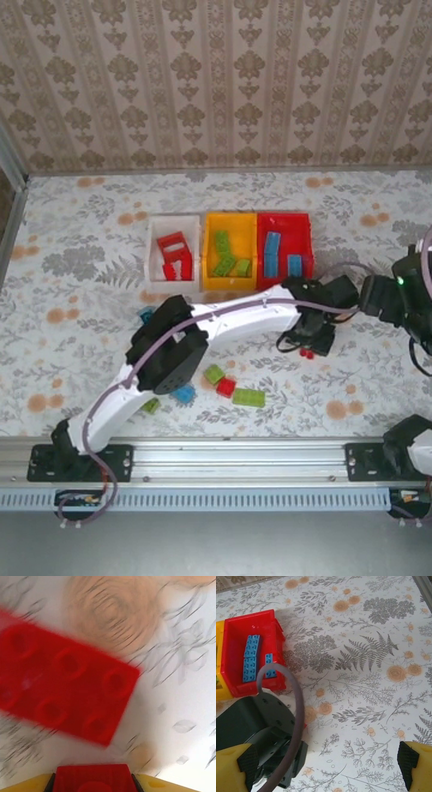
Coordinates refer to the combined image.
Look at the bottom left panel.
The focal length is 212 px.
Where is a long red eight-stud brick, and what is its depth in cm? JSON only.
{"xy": [31, 679], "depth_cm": 6.7}
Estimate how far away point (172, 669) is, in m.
0.092
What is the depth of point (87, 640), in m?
0.085
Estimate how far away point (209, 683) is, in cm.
9.5
